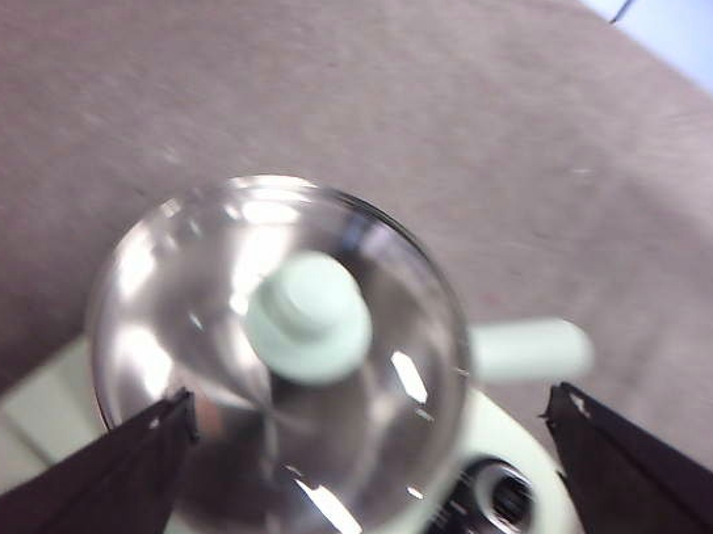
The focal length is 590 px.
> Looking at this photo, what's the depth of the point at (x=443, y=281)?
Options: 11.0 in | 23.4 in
11.0 in
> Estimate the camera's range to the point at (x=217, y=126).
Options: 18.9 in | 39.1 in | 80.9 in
18.9 in
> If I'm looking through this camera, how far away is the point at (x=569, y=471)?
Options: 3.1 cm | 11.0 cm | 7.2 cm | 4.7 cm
11.0 cm
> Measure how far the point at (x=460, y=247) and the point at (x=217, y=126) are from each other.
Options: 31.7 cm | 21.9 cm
21.9 cm
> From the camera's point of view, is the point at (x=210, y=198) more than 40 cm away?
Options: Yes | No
No
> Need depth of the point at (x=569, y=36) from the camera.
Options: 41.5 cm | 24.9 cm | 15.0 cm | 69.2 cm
69.2 cm
